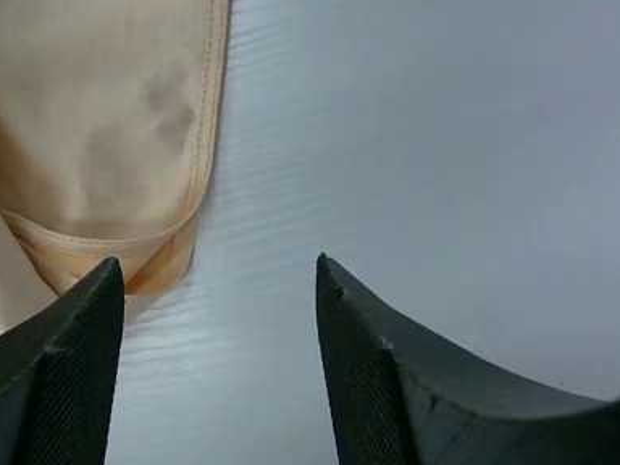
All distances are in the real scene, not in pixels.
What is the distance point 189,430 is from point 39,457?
178mm

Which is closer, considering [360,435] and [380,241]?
[360,435]

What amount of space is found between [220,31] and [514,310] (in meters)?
0.15

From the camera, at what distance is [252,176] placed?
0.798 ft

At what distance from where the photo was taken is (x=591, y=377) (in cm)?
24.9

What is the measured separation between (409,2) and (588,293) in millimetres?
126

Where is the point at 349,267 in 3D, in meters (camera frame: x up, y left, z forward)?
(-0.013, -0.014, 0.246)

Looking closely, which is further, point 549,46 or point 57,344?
point 549,46

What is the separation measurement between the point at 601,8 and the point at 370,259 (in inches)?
4.91

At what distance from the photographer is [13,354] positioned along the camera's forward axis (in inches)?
3.60

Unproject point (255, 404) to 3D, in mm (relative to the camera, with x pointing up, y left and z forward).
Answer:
(-66, 22, 248)

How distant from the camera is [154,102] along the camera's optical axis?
24.1 cm

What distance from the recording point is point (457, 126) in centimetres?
24.3

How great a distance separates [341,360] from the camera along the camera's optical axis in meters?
0.12

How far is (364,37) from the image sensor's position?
241 millimetres

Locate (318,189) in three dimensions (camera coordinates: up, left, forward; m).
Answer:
(0.017, -0.003, 0.244)

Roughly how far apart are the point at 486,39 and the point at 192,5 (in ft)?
0.37

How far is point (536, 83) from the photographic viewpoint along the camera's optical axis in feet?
0.80

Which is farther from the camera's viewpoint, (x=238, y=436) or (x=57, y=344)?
(x=238, y=436)

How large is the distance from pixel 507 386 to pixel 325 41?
17.9 centimetres

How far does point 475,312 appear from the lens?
0.25 m
